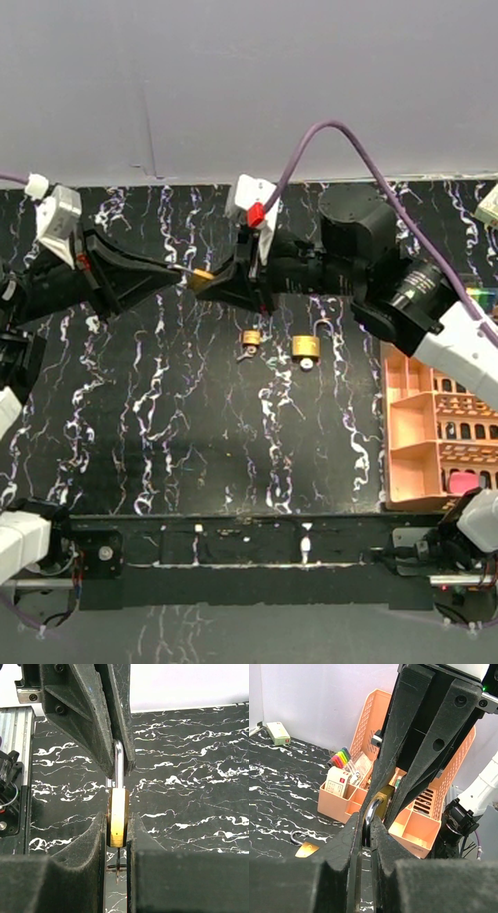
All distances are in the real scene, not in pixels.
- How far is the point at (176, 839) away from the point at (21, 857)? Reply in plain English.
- Roughly 0.500 meters in a straight line.
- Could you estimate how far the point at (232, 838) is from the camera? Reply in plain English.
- 0.508 meters.
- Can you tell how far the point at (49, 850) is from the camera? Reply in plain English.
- Estimated at 0.485 meters.
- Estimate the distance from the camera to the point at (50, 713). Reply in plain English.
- Estimated at 0.170 meters.
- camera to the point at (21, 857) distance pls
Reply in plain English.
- I'd estimate 0.034 meters.
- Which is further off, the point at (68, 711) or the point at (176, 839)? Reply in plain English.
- The point at (176, 839) is farther.
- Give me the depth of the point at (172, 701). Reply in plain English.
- It's roughly 0.721 meters from the lens.
